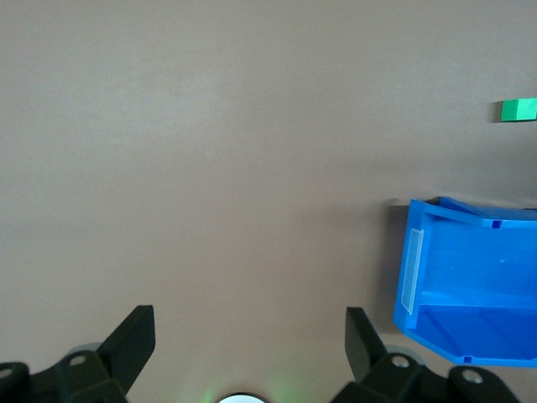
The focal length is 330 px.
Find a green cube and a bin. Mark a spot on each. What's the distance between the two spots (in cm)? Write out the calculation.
Green cube: at (518, 110), depth: about 52.3 cm
Bin: at (444, 253), depth: about 61.4 cm
Gap across the image: about 25.5 cm
Depth gap = 61.4 - 52.3 = 9.1 cm
Distance = sqrt(gap across the image^2 + depth gap^2) = sqrt(25.5^2 + 9.1^2) = 27.1 cm
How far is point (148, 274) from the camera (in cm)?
63.8
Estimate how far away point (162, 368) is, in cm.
68.4
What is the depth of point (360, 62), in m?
0.545
